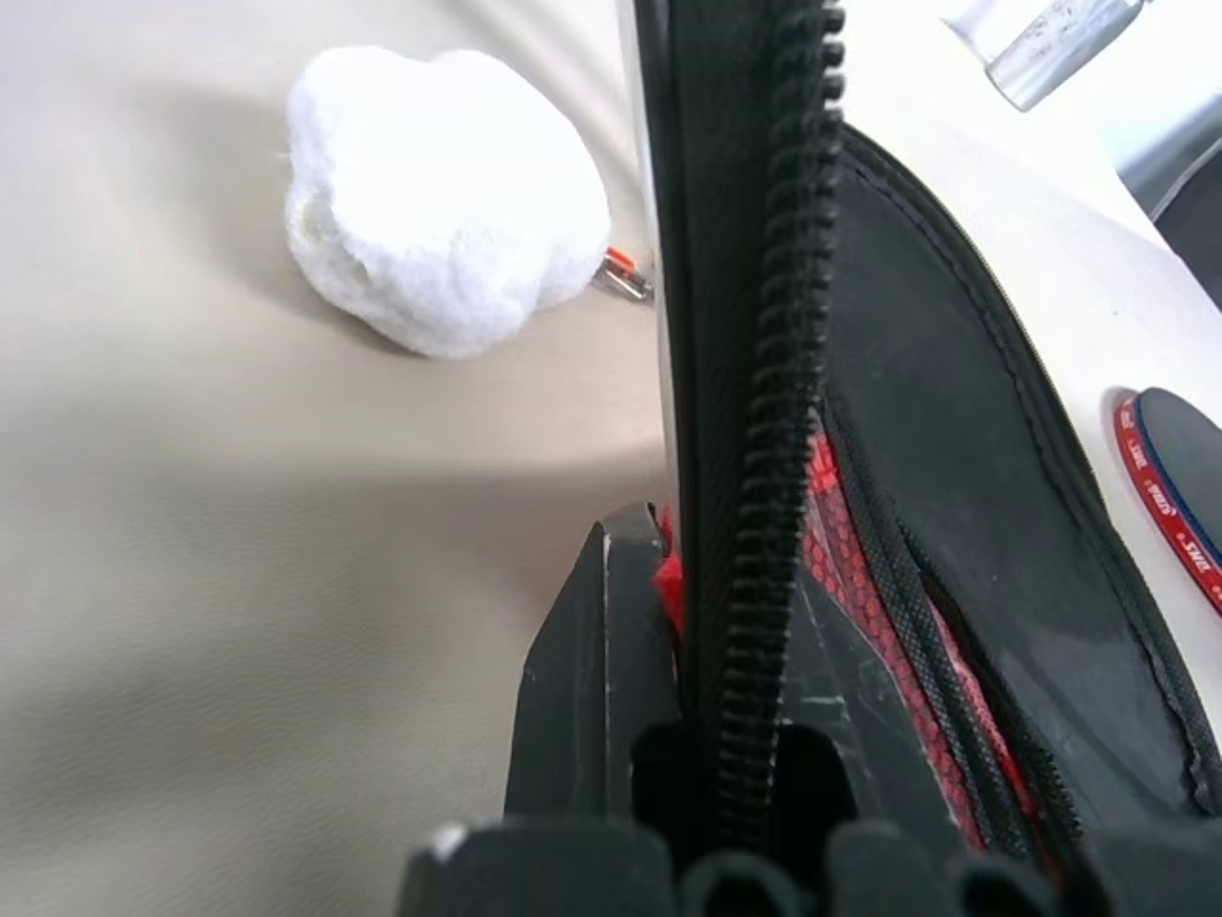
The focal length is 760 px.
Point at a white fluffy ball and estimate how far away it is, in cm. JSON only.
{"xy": [438, 230], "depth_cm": 14.1}
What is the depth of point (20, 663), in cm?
10.1
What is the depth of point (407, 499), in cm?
14.2
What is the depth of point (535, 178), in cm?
15.1
